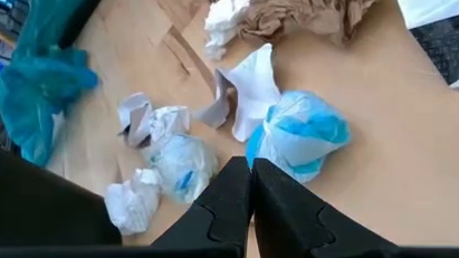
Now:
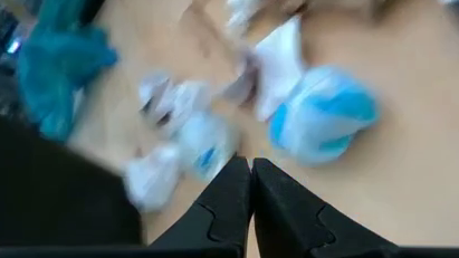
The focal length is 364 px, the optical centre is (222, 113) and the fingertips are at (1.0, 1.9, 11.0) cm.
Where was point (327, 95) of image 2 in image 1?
[301, 118]
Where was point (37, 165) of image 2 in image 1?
[15, 190]
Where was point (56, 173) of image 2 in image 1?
[34, 198]
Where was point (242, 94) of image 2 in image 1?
[221, 116]
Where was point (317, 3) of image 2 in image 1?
[291, 29]
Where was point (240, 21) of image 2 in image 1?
[216, 47]
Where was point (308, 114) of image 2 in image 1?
[283, 136]
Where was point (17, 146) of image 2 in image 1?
out of view
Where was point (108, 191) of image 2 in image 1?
[90, 213]
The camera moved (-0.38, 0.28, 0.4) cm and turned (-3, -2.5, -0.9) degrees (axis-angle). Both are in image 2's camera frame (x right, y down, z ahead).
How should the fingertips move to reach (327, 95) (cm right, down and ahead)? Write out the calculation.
In image 1: (301, 118)
Lens distortion: small
Without the rotation = (301, 118) rotated by (3, 2.5, 0.9) degrees = (318, 100)
Parallax in x = 318 - 327 = -9 px, too small to triangulate
Depth by eye ~ 16.7 cm
Right of the camera = (x - centre x) * depth / focal length = (327 - 222) * 16.7 / 364 = 4.8 cm
Down from the camera = (y - centre y) * depth / focal length = (95 - 113) * 16.7 / 364 = -0.8 cm
From the fingertips = (right, down, depth) - fingertips = (4.8, -0.8, 16.7) - (1.0, 1.9, 11.0) = (3.8, -2.7, 5.7) cm
Between the fingers? no
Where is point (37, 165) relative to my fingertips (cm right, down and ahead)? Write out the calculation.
In image 1: (15, 190)
Lens distortion: small
Without the rotation = (15, 190) rotated by (3, 2.5, 0.9) degrees = (36, 166)
Parallax in x = 36 - 37 = -1 px, too small to triangulate
Depth by eye ~ 25.7 cm
Right of the camera = (x - centre x) * depth / focal length = (37 - 222) * 25.7 / 364 = -13.1 cm
Down from the camera = (y - centre y) * depth / focal length = (165 - 113) * 25.7 / 364 = 3.7 cm
From the fingertips = (right, down, depth) - fingertips = (-13.1, 3.7, 25.7) - (1.0, 1.9, 11.0) = (-14.1, 1.8, 14.7) cm
Between the fingers? no
